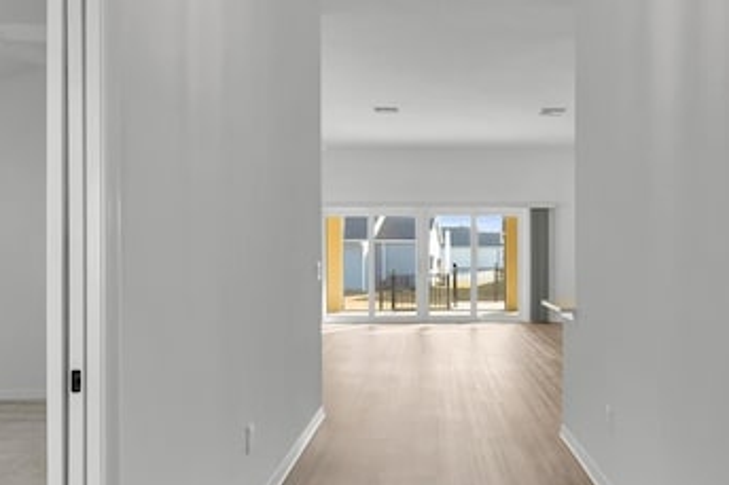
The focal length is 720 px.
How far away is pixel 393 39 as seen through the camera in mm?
5921

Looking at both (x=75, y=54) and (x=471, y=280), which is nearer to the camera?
(x=75, y=54)

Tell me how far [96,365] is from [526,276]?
10.5 m

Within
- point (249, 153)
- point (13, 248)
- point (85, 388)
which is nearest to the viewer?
point (85, 388)

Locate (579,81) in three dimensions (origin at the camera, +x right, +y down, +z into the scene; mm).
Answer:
(1253, -937, 4070)

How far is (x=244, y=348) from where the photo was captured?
316cm

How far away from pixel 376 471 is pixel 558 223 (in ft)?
27.7

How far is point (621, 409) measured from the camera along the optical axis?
3.15 meters

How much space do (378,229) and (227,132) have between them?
9.10 meters

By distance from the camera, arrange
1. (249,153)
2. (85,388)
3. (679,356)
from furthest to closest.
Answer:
(249,153), (679,356), (85,388)

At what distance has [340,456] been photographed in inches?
171

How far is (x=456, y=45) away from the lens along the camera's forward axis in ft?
19.7

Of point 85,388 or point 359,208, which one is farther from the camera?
point 359,208

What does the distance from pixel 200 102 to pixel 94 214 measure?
82 cm

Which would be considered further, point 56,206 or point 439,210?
point 439,210

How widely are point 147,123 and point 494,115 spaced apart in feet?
23.6

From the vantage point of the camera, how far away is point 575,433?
427 cm

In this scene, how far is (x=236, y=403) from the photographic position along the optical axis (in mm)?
3043

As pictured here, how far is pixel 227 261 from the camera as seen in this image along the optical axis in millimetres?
2943

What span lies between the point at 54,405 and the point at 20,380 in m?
4.90

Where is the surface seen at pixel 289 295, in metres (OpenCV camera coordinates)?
(-0.41, 0.30, 4.15)

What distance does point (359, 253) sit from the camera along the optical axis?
39.7ft

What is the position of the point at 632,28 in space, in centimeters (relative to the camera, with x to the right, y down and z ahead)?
(116, -93, 301)
